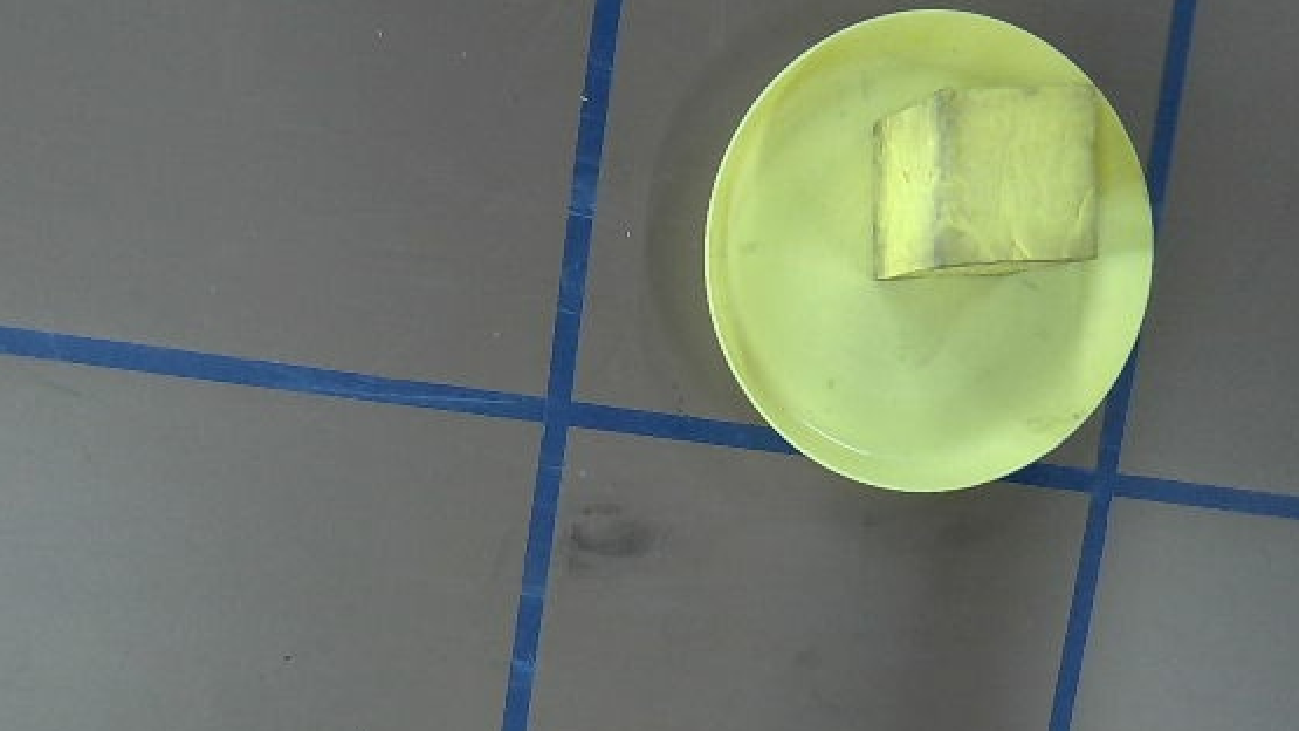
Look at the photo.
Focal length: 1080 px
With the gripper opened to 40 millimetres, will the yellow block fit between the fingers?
no
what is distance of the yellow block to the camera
Maybe 376 millimetres.
